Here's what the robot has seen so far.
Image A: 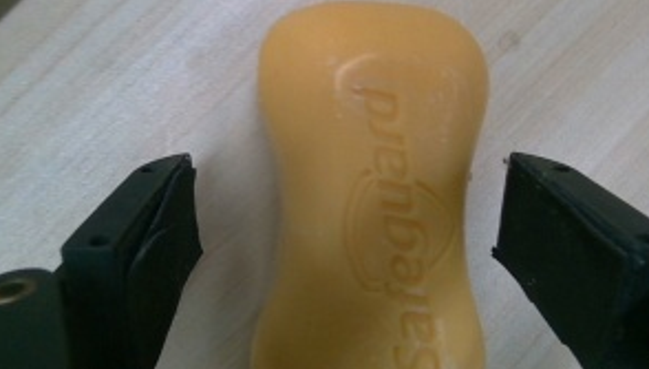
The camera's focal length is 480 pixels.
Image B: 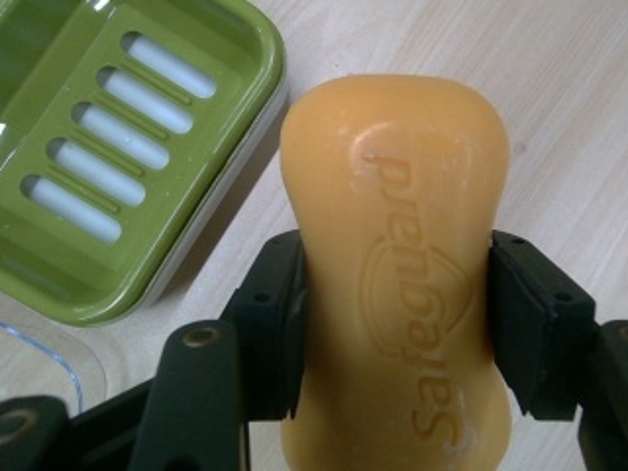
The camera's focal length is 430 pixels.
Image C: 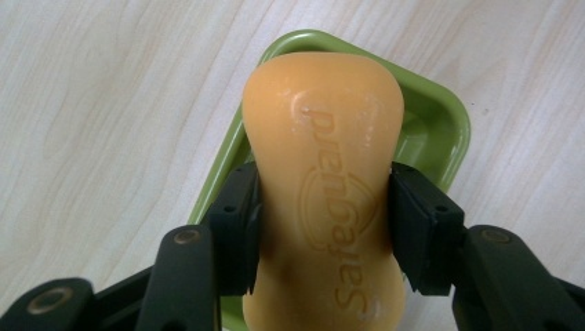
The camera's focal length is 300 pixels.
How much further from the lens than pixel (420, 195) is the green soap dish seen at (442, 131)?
4.9 centimeters
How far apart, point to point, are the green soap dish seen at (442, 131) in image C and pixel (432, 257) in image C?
7.3 centimeters
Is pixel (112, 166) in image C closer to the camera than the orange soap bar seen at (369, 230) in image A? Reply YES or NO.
NO
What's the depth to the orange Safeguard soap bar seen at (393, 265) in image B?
7.8 centimeters
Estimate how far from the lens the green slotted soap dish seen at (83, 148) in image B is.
17.8 centimeters
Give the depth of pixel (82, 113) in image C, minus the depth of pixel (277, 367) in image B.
8.3 centimeters
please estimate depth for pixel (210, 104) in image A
11.3 centimeters
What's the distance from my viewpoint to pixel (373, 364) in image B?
8.0 centimeters
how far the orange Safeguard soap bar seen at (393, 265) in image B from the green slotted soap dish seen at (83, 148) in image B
15.2 centimeters
